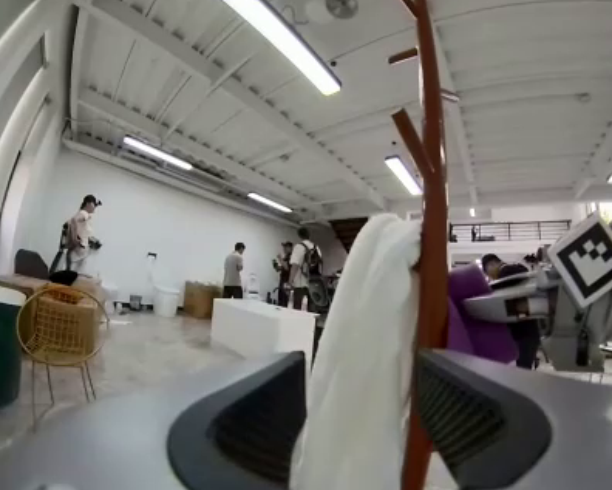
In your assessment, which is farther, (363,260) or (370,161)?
(370,161)

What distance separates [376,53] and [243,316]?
3.071 meters

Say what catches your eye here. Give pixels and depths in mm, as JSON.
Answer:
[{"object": "pole", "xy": [430, 313], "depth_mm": 223}, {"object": "cloth", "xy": [490, 340], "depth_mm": 201}]

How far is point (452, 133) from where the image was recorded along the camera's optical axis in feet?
7.250

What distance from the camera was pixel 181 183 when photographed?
4369 mm

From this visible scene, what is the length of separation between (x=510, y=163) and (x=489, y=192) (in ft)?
3.262

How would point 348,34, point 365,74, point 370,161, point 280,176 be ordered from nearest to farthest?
point 348,34, point 365,74, point 370,161, point 280,176

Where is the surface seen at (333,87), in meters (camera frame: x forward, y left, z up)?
(1.692, -0.168, 1.295)

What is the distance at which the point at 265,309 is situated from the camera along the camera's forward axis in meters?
2.939

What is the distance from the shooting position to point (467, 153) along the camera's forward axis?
2348mm

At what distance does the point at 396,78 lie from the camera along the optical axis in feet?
5.716

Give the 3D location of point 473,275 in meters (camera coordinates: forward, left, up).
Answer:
(0.227, -0.195, -0.039)

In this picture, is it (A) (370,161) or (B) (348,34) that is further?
(A) (370,161)

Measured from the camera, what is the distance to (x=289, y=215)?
531.6cm

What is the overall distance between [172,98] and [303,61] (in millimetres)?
2002

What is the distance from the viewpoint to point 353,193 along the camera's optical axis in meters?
4.438

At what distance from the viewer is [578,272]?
0.113 m

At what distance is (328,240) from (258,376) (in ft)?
16.827
